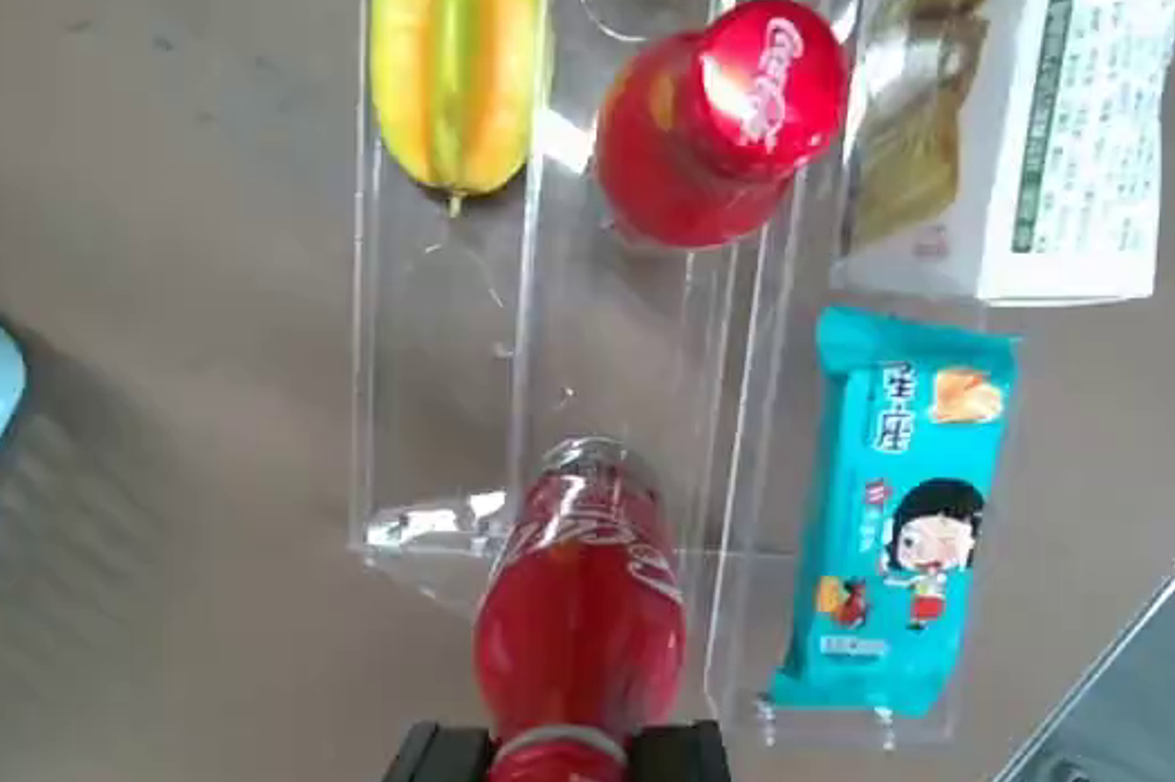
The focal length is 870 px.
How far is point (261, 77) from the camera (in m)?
0.370
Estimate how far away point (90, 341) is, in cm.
39.3
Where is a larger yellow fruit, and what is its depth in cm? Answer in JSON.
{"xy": [458, 28], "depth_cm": 31.1}
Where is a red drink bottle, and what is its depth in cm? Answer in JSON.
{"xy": [716, 115], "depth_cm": 14.4}
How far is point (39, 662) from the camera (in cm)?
42.9
